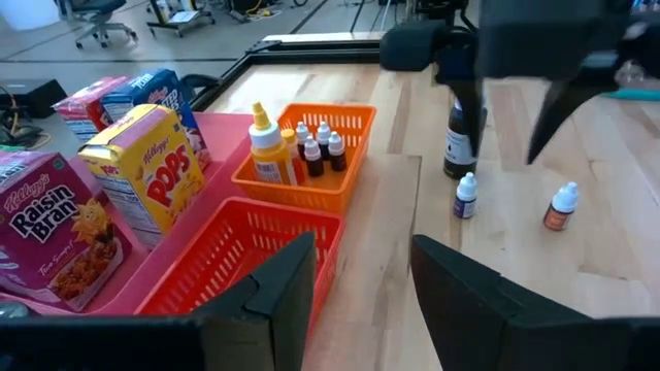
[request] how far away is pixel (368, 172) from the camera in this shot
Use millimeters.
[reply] 392
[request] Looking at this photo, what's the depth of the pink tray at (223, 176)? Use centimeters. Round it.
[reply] 31
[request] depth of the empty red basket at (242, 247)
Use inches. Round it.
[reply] 12
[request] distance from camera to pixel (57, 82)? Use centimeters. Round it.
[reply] 268
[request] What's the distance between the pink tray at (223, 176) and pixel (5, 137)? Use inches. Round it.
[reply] 113
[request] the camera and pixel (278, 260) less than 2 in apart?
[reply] nope
